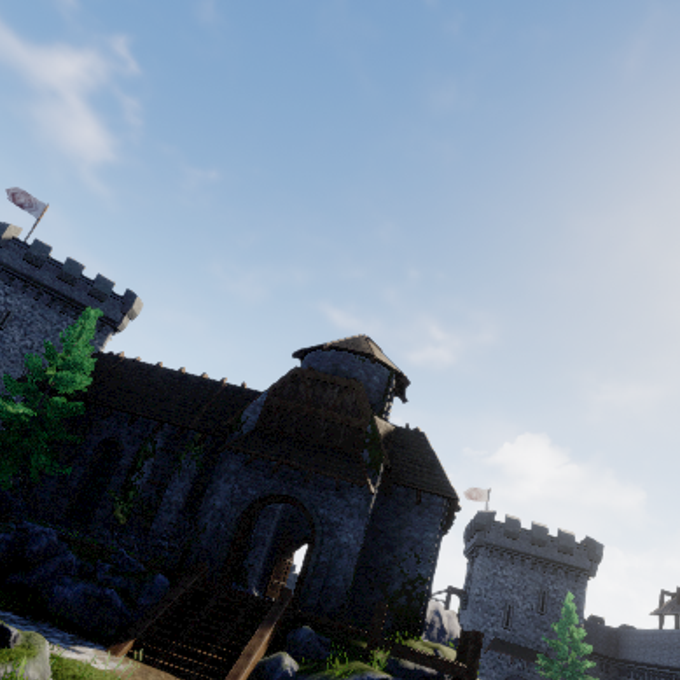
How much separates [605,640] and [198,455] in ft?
150

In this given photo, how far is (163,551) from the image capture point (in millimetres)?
23747

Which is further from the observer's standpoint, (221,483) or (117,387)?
(117,387)

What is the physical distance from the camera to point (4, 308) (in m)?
41.6

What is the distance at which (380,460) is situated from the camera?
22.0m

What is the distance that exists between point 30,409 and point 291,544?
1546 centimetres

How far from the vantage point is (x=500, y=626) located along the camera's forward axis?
49.7 metres

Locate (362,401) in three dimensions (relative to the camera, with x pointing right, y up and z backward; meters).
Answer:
(0.97, -2.64, -23.21)

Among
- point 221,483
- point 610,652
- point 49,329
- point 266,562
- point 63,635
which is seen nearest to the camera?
point 63,635

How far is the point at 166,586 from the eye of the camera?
1737 cm

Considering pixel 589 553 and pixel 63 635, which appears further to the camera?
pixel 589 553

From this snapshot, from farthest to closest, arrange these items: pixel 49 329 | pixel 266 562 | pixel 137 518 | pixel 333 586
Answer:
pixel 49 329
pixel 266 562
pixel 137 518
pixel 333 586

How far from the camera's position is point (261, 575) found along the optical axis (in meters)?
30.5

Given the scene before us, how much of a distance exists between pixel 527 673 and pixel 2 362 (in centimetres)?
4954

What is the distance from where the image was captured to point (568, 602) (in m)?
43.1

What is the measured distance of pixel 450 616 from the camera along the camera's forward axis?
3010 centimetres

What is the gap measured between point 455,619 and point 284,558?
9.89 meters

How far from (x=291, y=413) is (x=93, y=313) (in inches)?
442

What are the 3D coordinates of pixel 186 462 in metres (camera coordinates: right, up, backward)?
(-6.97, -5.68, -25.57)

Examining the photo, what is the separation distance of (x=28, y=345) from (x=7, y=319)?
2.32 m

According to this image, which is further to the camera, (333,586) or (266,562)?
(266,562)

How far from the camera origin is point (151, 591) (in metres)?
16.8

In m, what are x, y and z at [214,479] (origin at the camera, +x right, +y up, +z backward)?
(-4.95, -5.63, -22.17)
